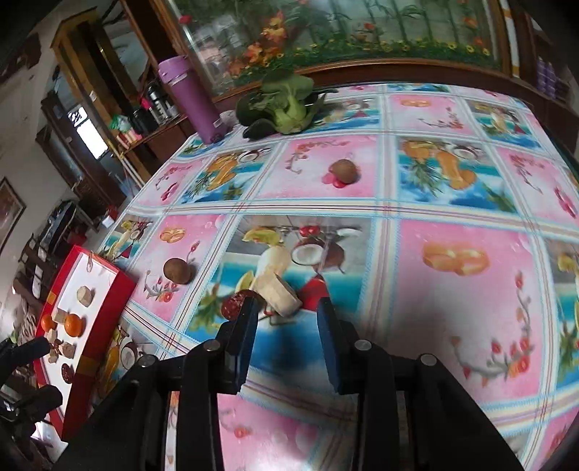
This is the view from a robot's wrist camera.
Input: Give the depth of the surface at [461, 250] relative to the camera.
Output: 12.2 centimetres
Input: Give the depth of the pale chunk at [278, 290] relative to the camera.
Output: 12.5 centimetres
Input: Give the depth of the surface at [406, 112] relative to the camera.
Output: 26.0 centimetres
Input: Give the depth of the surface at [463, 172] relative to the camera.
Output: 16.1 centimetres
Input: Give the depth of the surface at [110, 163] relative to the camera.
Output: 312.6 centimetres
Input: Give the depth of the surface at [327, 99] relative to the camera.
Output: 35.5 centimetres
